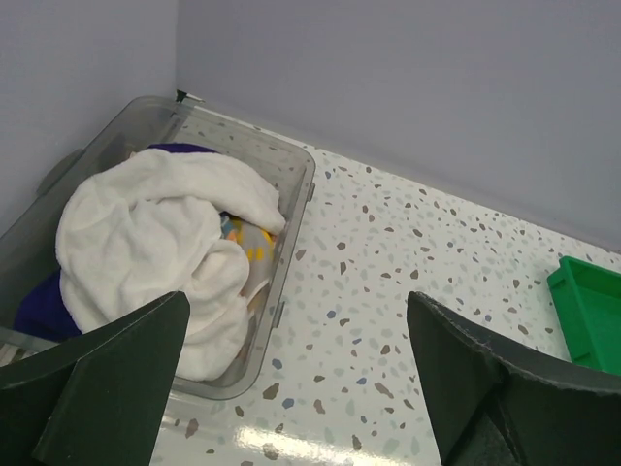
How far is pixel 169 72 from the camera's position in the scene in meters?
0.72

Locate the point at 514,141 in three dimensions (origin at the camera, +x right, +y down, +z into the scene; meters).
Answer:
(0.401, -0.192, 0.759)

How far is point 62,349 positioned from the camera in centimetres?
8.9

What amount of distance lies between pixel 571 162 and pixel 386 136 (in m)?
0.39

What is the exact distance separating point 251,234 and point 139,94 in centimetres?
32.3

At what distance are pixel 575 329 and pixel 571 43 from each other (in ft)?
1.59

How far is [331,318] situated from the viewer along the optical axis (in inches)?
22.20

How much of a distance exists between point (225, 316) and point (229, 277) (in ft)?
0.16

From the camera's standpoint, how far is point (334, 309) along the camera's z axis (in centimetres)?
57.6

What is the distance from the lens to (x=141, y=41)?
0.57 meters

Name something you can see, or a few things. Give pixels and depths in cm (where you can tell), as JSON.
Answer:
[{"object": "lettered towel", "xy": [247, 248]}, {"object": "white towel", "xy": [155, 243], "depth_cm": 44.8}, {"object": "purple towel", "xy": [39, 306], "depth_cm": 42.0}]

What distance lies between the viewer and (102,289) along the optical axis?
0.42 m

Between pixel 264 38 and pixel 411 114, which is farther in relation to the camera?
pixel 411 114

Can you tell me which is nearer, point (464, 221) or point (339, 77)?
point (339, 77)

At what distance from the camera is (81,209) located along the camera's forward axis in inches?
17.79

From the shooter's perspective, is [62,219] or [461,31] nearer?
[62,219]

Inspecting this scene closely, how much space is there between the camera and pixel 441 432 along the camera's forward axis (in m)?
0.11

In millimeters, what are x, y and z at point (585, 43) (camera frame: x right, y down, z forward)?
(436, -313, 607)
